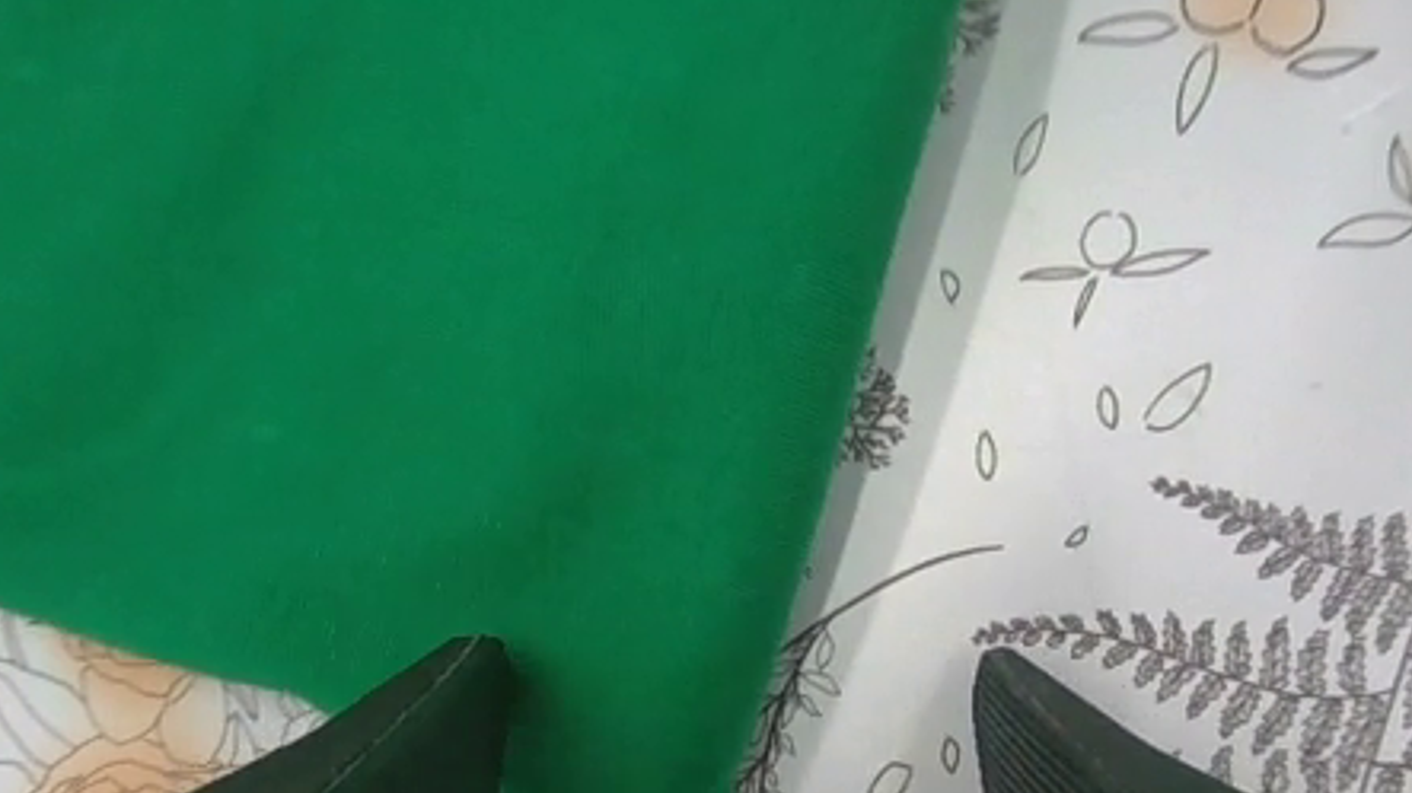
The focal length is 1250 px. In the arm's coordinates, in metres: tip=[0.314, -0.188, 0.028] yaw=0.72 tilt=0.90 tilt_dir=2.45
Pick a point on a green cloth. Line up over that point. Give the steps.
Green cloth: pixel (333, 173)
Going straight down, the gripper lands at: (738, 665)
Error right in the image ≈ -0.051 m
Error up in the image ≈ 0.060 m
Image right, in the arm's axes = (cos(yaw), sin(yaw)) = (cos(0.72), sin(0.72)) = (0.752, 0.659)
Image up, in the arm's axes = (-sin(yaw), cos(yaw)) = (-0.659, 0.752)
Move = error right · image right + error up · image up = -0.051 · (0.752, 0.659) + 0.060 · (-0.659, 0.752) = (-0.078, 0.012) m
Goal = tip + move = (0.314, -0.188) + (-0.078, 0.012) = (0.236, -0.176) m
Length of the move = √((-0.078)² + 0.012²) = 0.079 m
Already lined up (within 0.02 m)? 0.079 ≥ 0.02, so no
